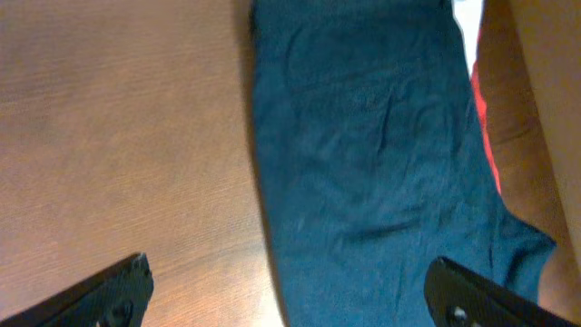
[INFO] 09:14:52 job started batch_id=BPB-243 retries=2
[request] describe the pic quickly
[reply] A blurry close-up of a dark blue piece of fabric on a brown surface, with a red and white strip along its right side, a tan object at the right edge and black gripper tips at the bottom corners.
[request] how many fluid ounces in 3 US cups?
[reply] 24 fl oz
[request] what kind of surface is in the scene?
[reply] A brown surface that looks like wood.
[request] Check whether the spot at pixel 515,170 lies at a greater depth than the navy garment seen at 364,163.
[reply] Yep.
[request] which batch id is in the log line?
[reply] The batch id is BPB-243.
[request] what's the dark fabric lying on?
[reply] It's lying on a brown wood-look surface.
